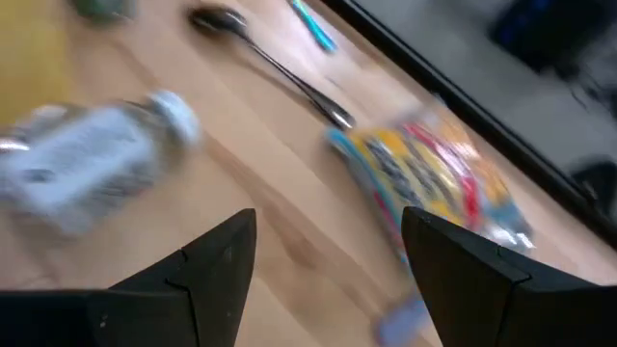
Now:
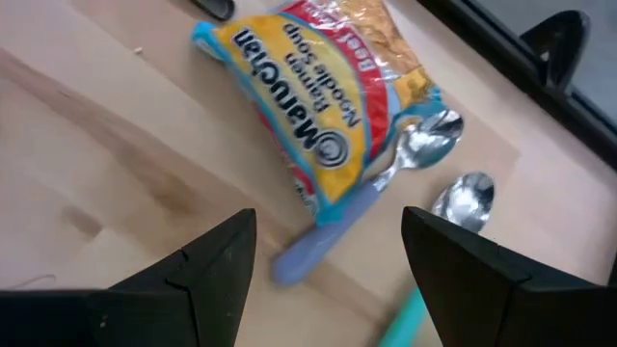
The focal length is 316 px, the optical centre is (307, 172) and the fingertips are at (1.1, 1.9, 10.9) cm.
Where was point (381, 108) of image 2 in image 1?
[476, 208]
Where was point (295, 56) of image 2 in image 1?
[412, 161]
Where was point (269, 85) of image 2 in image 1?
[391, 177]
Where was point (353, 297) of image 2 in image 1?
out of view
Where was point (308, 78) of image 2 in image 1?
[422, 178]
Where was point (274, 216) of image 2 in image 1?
[378, 284]
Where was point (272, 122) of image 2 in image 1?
[387, 203]
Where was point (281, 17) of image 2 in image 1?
[400, 133]
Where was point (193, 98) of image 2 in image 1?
[323, 182]
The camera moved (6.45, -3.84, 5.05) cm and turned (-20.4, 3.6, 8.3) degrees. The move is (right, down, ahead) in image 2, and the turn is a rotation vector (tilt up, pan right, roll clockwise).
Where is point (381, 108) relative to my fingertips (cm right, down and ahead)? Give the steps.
Same point in image 1: (476, 208)
Lens distortion: small
Without the rotation = (476, 208) rotated by (20.4, -3.6, -8.3) degrees = (452, 71)
Shift in x = 452 - 381 = 71 px
Pixels from centre = 452 - 307 = 145 px
Depth = (focal length * move right - pixels from centre * move ahead) / shift = (316 * 6.45 - 145 * 5.05) / 71 = (2038.2 - 732.25) / 71 = 1305.95 / 71 = 18.4 cm
Right of the camera = (x - centre x) * depth / focal length = (381 - 307) * 18.4 / 316 = 4.3 cm
Down from the camera = (y - centre y) * depth / focal length = (108 - 172) * 18.4 / 316 = -3.7 cm
Offset = (right, down, depth) - fingertips = (4.3, -3.7, 18.4) - (1.1, 1.9, 10.9) = (3.2, -5.6, 7.5) cm
Would the fingertips close on that exact spot? no
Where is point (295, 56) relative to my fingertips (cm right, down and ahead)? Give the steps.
Same point in image 1: (412, 161)
Lens distortion: small
Without the rotation = (412, 161) rotated by (20.4, -3.6, -8.3) degrees = (387, 28)
Shift in x = 387 - 295 = 92 px
Pixels from centre = 387 - 307 = 80 px
Depth = (focal length * move right - pixels from centre * move ahead) / shift = (316 * 6.45 - 80 * 5.05) / 92 = (2038.2 - 404) / 92 = 1634.2 / 92 = 17.8 cm
Right of the camera = (x - centre x) * depth / focal length = (295 - 307) * 17.8 / 316 = -0.7 cm
Down from the camera = (y - centre y) * depth / focal length = (56 - 172) * 17.8 / 316 = -6.5 cm
Offset = (right, down, depth) - fingertips = (-0.7, -6.5, 17.8) - (1.1, 1.9, 10.9) = (-1.8, -8.4, 6.9) cm
Would the fingertips close on that exact spot? no
